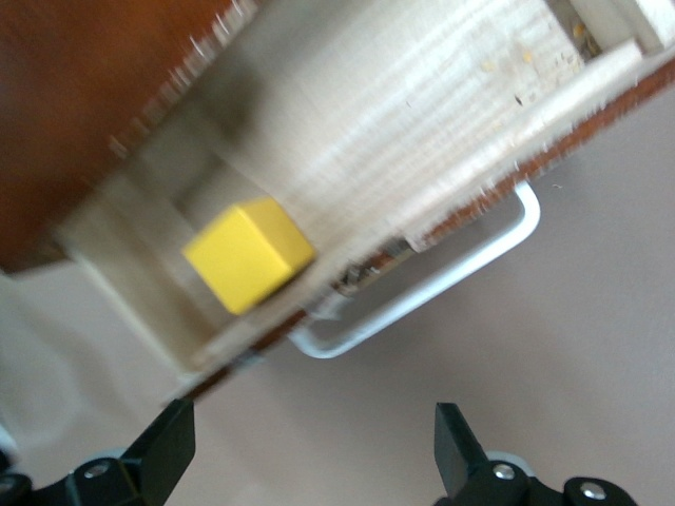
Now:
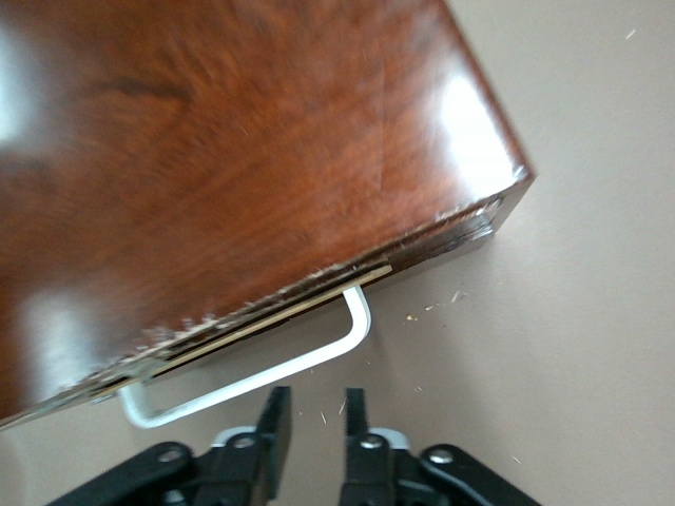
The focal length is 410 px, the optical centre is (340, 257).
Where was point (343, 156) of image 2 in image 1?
out of view
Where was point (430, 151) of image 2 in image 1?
out of view
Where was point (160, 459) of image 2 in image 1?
on the gripper
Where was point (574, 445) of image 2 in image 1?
[613, 151]
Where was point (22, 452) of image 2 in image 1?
[88, 342]
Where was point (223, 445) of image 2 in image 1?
on the gripper
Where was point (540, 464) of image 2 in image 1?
[583, 181]
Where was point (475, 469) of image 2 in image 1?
on the gripper
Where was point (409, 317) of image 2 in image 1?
hidden
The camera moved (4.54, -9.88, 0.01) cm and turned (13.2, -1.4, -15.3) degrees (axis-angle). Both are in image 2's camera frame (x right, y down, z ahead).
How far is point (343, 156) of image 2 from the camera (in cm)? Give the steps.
In image 1: out of view, so can't triangulate
Estimated depth ~ 16.5 cm
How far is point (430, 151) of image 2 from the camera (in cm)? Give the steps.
In image 1: out of view, so can't triangulate
Estimated depth ~ 15.5 cm
